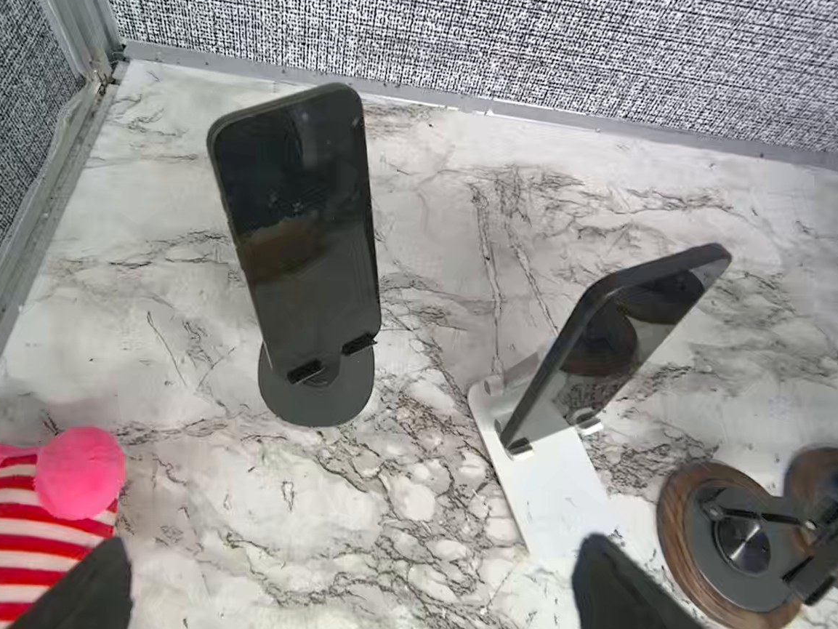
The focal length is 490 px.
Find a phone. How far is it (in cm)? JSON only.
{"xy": [288, 155], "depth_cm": 21.4}
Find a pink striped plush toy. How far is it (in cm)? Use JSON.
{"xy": [27, 503], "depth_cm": 23.6}
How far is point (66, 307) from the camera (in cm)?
35.3
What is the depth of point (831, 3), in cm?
41.2
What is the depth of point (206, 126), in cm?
43.9
